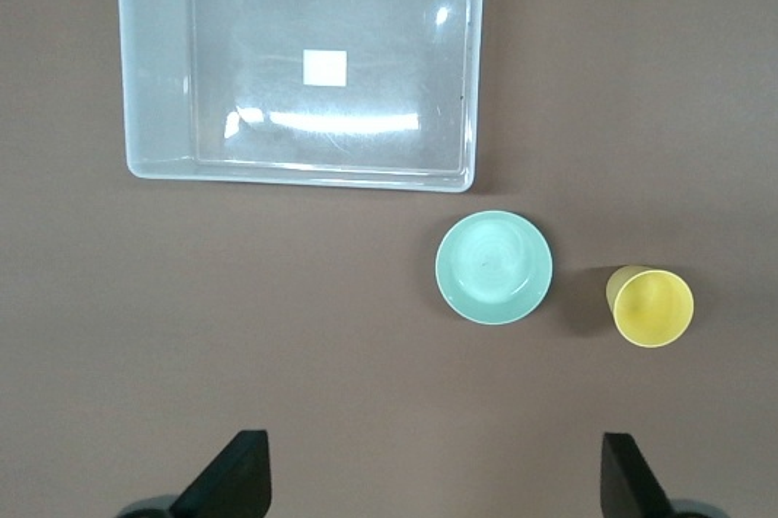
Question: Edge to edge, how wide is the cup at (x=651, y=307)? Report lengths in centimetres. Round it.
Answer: 9 centimetres

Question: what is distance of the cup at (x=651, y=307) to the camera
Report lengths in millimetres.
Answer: 602 millimetres

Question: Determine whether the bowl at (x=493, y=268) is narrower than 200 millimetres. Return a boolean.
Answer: true

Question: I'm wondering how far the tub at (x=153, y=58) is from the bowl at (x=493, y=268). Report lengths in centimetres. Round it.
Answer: 40 centimetres

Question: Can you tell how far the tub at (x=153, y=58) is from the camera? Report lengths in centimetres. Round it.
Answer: 55 centimetres

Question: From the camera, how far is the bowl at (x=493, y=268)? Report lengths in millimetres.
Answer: 628 millimetres

